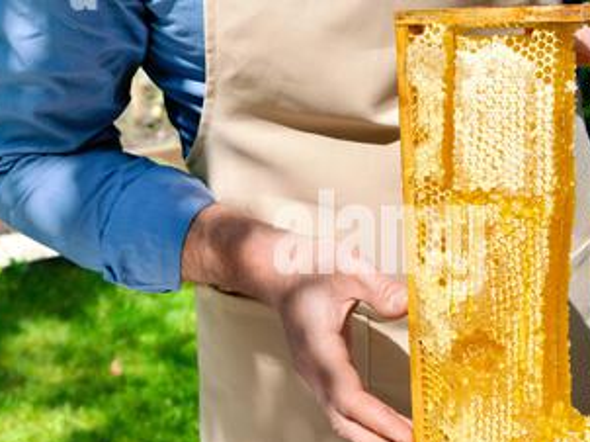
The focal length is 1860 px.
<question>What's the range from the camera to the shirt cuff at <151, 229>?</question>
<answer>5.5 ft.</answer>
